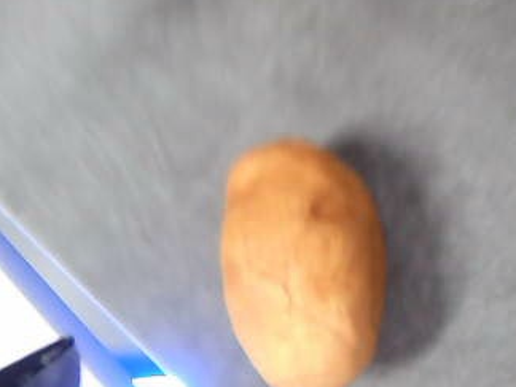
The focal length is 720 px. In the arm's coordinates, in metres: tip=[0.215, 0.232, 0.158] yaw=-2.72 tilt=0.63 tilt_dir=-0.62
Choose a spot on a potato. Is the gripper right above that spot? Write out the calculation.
Potato: at (303, 246)
Where the gripper would land: (475, 349)
Gap right in the image ≈ -0.048 m
Gap up in the image ≈ 0.033 m
Image right, in the arm's axes = (cos(yaw), sin(yaw)) = (cos(-2.72), sin(-2.72)) = (-0.912, -0.409)
Image up, in the arm's axes = (-sin(yaw), cos(yaw)) = (0.409, -0.912)
Move = gap right × image right + gap up × image up = -0.048 × (-0.912, -0.409) + 0.033 × (0.409, -0.912) = (0.057, -0.010) m
Target = tip + move = (0.215, 0.232) + (0.057, -0.010) = (0.272, 0.222) m
Distance to move = √(0.057² + (-0.010)²) = 0.058 m
Lined up (within 0.02 m)? 0.058 ≥ 0.02, so no
